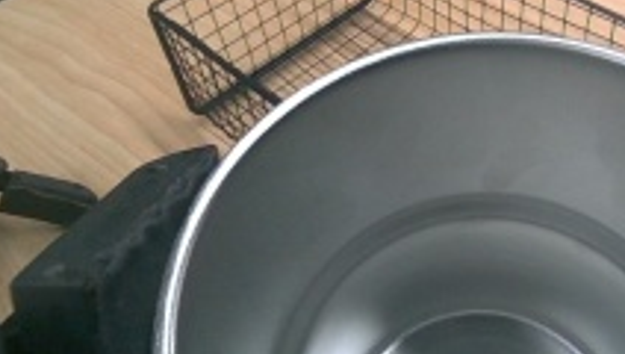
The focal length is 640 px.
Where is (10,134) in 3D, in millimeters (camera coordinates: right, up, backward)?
(-174, 26, -409)

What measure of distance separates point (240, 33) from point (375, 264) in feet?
1.175

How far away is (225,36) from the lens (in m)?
0.436

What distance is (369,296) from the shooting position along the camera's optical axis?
0.328ft

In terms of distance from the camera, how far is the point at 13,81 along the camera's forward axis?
17.41 inches

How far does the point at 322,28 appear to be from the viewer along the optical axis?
1.367 feet

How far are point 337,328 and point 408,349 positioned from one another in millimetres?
15

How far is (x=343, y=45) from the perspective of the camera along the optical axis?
41.0cm

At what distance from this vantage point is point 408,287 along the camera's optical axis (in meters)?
0.102

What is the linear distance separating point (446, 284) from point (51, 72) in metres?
0.395

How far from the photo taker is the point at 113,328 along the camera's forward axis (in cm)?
7.0

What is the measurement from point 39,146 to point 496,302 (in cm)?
34.9

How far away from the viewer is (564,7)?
1.325ft

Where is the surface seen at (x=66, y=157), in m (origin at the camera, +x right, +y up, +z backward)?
(-0.135, 0.011, -0.389)

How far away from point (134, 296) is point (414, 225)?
0.042 metres

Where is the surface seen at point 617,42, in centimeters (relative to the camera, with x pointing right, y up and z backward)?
(19.2, 8.4, -37.6)

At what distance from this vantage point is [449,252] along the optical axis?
10.0 cm
